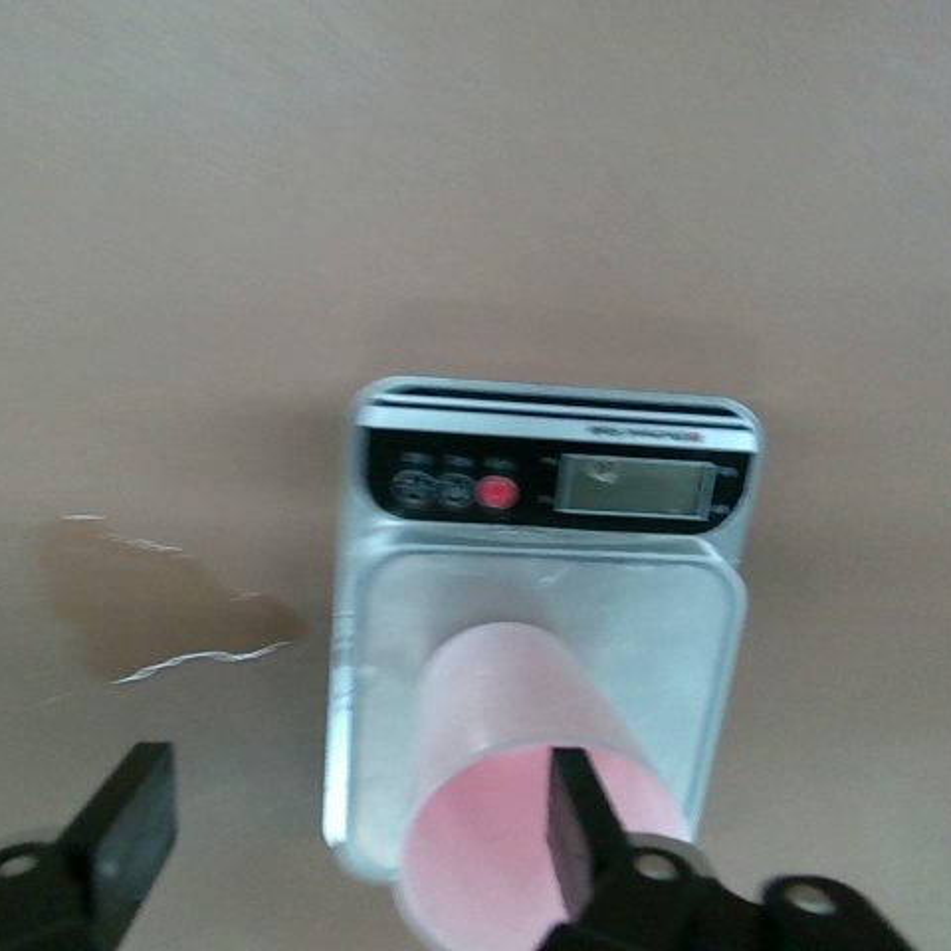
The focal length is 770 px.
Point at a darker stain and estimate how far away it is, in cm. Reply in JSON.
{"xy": [147, 617], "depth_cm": 30.1}
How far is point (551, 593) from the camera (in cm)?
27.1
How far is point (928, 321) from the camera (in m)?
0.282
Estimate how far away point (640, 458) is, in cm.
26.7
